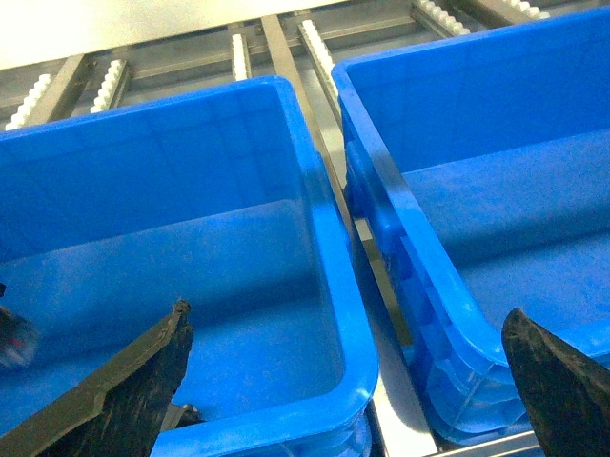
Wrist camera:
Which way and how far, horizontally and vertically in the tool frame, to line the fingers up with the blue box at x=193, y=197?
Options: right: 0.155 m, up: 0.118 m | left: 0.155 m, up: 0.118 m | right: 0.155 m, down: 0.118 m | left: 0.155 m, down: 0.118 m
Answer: left: 0.155 m, down: 0.118 m
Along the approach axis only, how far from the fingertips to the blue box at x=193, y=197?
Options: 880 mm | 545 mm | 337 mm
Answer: 337 mm
